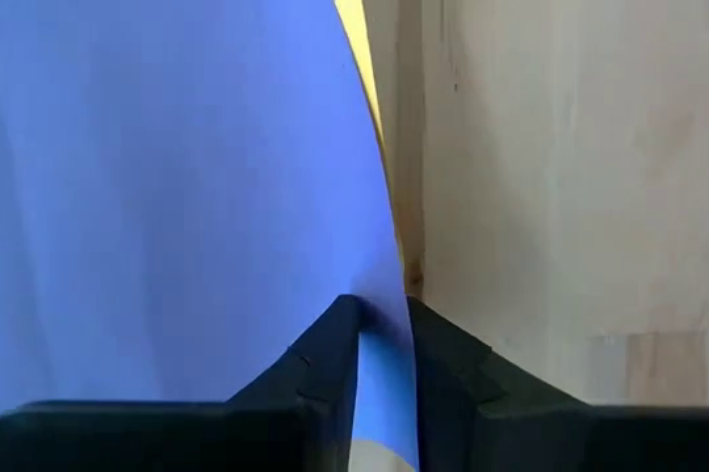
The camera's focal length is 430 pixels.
Left or right of the gripper: the blue sheet at (x=151, y=215)?
Answer:
Left
How far from the camera would you say the blue sheet at (x=151, y=215) is?
Answer:
4.5 in
